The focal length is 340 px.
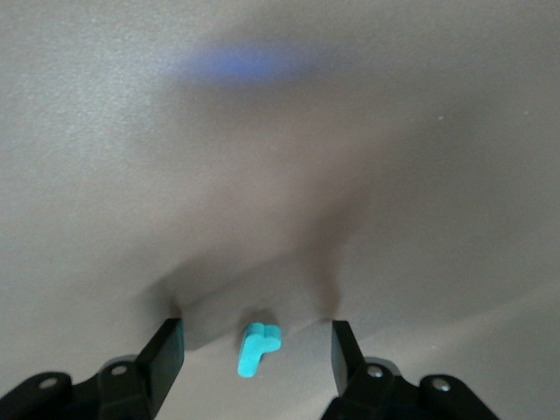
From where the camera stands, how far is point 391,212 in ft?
0.456

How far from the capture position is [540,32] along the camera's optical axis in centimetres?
11.8

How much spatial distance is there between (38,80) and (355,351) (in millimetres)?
147

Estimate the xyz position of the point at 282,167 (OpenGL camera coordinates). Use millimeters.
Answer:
(0, 17, -130)

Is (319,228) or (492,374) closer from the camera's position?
(319,228)

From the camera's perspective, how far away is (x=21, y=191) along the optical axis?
0.128 meters

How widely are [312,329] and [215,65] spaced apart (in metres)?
0.119

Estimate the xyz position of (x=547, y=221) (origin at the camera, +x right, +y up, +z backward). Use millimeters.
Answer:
(115, -4, -145)

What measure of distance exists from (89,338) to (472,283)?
0.177 m

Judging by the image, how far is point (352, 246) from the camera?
14.4 centimetres

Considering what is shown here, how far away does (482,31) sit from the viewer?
117mm

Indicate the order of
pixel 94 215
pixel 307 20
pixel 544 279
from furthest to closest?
pixel 544 279, pixel 94 215, pixel 307 20

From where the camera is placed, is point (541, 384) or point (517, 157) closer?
point (517, 157)

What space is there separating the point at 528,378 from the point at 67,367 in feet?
0.762

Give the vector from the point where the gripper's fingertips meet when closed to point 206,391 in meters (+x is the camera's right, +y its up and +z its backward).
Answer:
(-0.027, -0.030, -0.004)

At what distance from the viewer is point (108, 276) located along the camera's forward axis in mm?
143

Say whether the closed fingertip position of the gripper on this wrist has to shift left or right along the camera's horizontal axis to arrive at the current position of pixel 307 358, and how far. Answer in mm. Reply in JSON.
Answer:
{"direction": "right", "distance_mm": 23}

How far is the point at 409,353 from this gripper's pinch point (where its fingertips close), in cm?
7.4

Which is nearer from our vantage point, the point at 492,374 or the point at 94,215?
the point at 94,215

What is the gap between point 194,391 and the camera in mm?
167

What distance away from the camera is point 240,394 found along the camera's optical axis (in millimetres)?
170

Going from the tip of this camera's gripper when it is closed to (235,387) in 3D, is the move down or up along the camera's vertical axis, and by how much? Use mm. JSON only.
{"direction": "down", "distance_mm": 28}

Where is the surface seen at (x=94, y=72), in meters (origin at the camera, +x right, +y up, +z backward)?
(-0.064, 0.048, -0.115)

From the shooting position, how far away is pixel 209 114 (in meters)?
0.122

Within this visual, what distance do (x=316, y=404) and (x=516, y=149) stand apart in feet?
0.499

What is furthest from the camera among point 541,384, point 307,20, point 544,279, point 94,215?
point 541,384

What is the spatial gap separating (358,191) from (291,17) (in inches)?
2.64
